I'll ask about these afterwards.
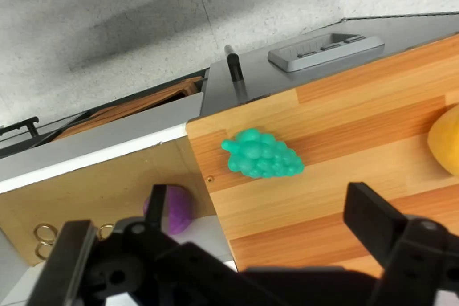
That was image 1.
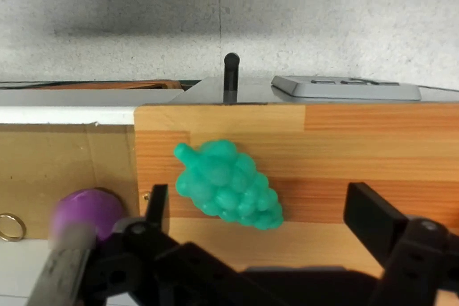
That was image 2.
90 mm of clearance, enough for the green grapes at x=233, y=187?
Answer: yes
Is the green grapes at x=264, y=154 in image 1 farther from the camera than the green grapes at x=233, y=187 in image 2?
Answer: yes
